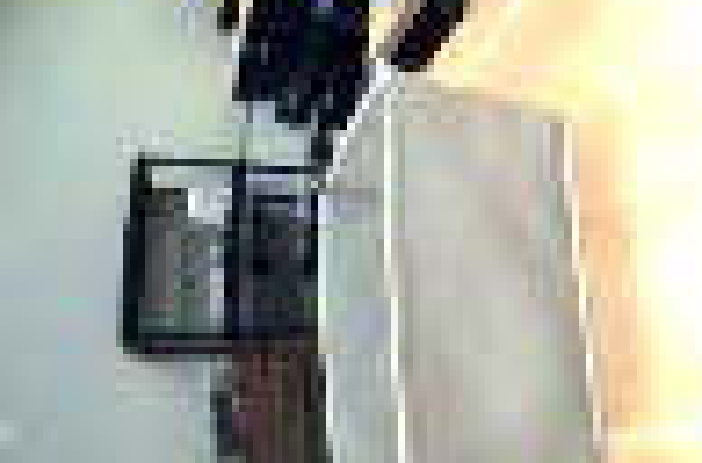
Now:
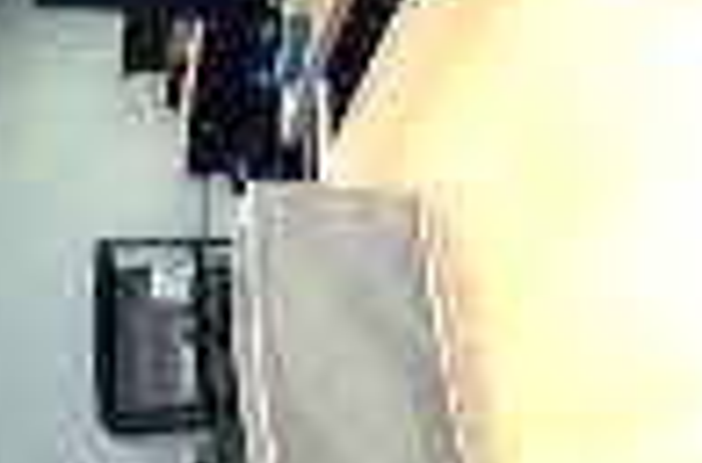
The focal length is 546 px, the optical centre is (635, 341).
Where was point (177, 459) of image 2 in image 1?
[195, 385]
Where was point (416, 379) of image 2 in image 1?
[552, 314]
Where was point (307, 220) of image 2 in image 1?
[448, 119]
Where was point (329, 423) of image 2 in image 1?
[461, 349]
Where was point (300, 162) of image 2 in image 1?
[351, 96]
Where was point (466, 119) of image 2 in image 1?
[640, 40]
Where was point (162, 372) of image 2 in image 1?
[190, 295]
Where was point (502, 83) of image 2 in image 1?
[698, 6]
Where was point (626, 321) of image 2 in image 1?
out of view
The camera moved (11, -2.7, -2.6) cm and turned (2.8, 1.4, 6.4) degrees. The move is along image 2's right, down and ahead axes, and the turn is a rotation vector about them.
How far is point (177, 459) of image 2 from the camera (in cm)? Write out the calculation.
Match in image 1: (195, 385)
Lens distortion: too large to triangulate
Depth by eye ≈ 201.3 cm
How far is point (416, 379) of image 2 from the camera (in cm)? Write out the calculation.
Match in image 1: (552, 314)
Lens distortion: too large to triangulate
Depth by eye ≈ 44.4 cm
